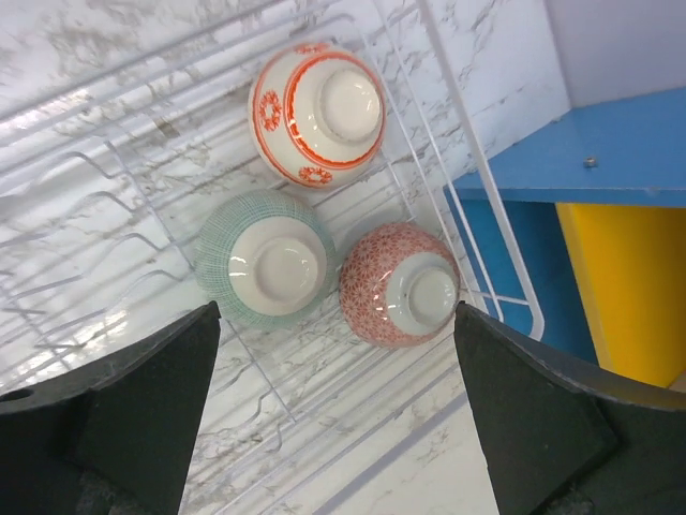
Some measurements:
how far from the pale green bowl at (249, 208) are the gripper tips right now 16.9 cm
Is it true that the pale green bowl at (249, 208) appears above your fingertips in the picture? yes
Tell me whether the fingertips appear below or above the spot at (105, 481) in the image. above
